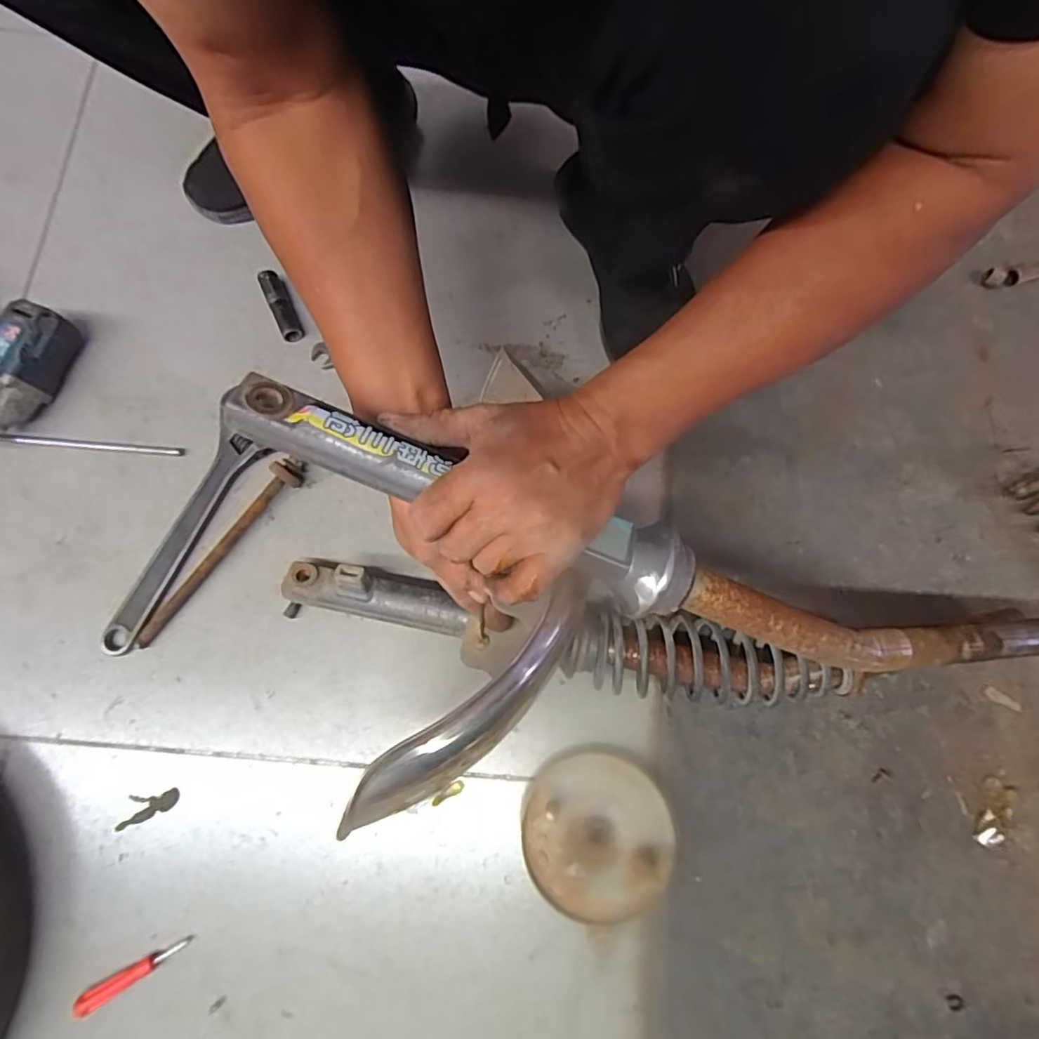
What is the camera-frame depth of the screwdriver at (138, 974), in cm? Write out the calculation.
Opposite edges: (71, 1015), (191, 935)
Physical size across the view ≈ 12.1 cm
Size in the image = sqrt((191 - 71)^2 + (1015 - 935)^2) = 144 px
Focal length ≈ 550 px
Depth = focal length * physical size / size in the image = 550 * 12.1 / 144 = 46.2 cm
